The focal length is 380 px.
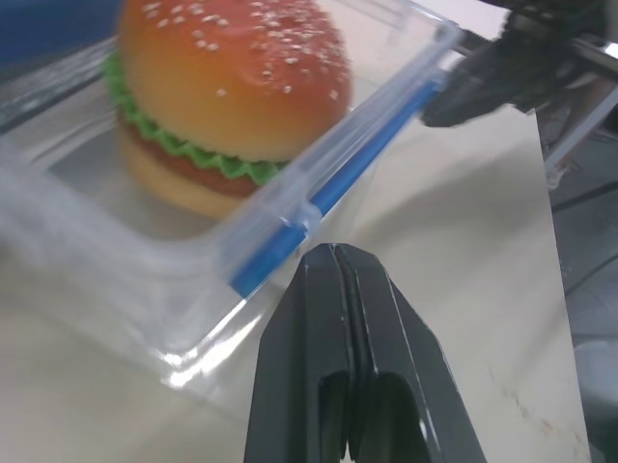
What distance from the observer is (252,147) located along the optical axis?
137 mm

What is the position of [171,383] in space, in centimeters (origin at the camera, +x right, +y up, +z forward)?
(-5.1, -5.6, 13.9)

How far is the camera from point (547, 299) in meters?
0.203

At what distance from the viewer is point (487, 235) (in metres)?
0.224

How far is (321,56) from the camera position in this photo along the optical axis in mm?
140

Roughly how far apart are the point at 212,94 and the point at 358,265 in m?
0.084

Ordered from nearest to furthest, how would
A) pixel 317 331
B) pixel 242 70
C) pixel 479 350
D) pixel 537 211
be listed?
pixel 317 331, pixel 242 70, pixel 479 350, pixel 537 211

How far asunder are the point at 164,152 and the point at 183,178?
0.012 m

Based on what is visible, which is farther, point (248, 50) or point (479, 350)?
point (479, 350)

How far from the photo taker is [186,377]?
14.2cm

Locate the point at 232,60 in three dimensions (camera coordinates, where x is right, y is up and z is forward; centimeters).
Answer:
(-2.5, 5.7, 12.5)

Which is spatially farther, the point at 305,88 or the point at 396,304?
the point at 305,88

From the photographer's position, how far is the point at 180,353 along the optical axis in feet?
0.480

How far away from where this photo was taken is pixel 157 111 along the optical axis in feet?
0.447

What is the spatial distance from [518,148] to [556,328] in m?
0.153

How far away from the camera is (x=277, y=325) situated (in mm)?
70

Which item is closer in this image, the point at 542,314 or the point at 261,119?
the point at 261,119

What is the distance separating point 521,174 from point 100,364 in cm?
27.7

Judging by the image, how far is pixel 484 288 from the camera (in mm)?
199

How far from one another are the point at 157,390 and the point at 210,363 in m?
0.021

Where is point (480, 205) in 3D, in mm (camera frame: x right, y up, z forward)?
(108, 17, 239)

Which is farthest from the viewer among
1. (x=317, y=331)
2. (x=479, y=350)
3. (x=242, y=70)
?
(x=479, y=350)

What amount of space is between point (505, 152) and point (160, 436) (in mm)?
280
